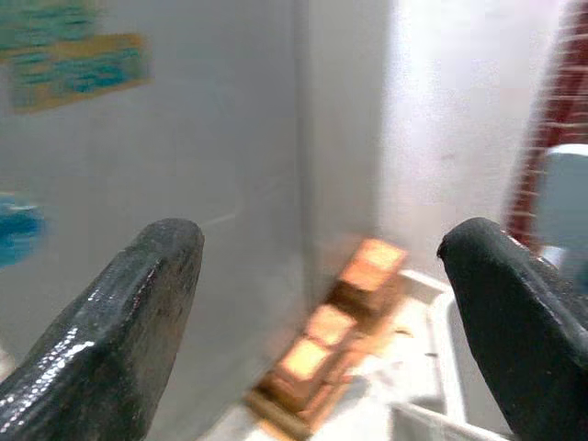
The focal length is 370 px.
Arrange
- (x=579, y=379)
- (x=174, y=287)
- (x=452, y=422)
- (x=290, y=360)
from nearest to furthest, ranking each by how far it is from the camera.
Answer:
(x=579, y=379), (x=174, y=287), (x=452, y=422), (x=290, y=360)

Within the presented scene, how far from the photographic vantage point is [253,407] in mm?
885

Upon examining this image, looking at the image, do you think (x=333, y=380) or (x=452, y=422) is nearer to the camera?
(x=452, y=422)

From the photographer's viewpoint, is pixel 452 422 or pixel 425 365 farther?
pixel 425 365

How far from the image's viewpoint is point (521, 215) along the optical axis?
0.809m

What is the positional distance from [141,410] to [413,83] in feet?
2.950

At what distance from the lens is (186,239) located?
8.7 centimetres

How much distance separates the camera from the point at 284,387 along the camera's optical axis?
0.820 meters

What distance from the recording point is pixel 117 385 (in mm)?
60

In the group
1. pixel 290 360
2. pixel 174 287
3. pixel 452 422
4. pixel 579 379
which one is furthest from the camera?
pixel 290 360

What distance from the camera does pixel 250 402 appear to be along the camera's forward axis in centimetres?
88.7

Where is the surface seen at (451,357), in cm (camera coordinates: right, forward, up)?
(22.6, 52.1, -20.2)

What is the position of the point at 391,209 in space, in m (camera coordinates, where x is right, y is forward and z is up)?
(0.277, 1.032, 0.019)

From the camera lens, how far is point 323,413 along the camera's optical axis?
857 millimetres

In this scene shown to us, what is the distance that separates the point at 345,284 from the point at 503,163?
462mm

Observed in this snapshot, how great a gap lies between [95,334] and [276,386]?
86.7 centimetres

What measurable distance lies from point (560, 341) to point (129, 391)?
2.89 inches

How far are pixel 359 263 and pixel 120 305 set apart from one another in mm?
956

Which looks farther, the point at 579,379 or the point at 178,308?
the point at 178,308

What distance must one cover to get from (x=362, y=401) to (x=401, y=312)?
301 mm

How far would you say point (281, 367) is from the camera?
0.796 meters

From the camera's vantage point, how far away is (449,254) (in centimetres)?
9.7

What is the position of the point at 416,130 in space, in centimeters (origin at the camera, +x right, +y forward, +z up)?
(29.8, 88.4, 20.8)
